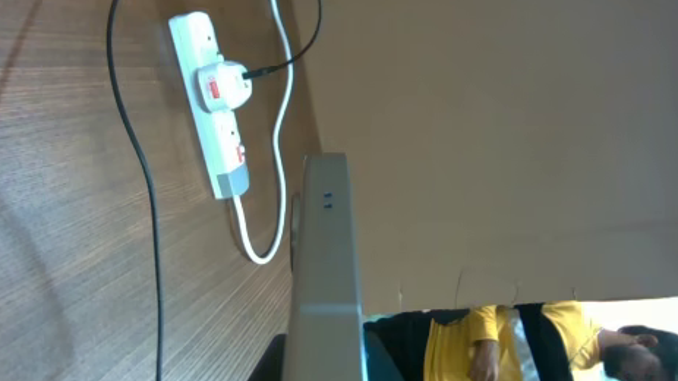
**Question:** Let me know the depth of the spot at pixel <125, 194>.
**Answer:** 15.8 in or so.

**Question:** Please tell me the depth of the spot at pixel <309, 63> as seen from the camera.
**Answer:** The camera is 34.7 in from the spot at pixel <309, 63>.

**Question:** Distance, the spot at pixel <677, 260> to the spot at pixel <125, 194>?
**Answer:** Close to 35.6 in.

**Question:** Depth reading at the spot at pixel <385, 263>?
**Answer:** I'd say 38.1 in.

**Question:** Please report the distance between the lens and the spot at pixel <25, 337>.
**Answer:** 11.7 in.

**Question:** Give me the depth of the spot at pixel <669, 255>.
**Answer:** That's 33.3 in.

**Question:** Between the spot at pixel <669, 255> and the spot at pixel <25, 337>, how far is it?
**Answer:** Somewhere around 37.7 in.

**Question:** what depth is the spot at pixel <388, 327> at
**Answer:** Its depth is about 54.0 in.

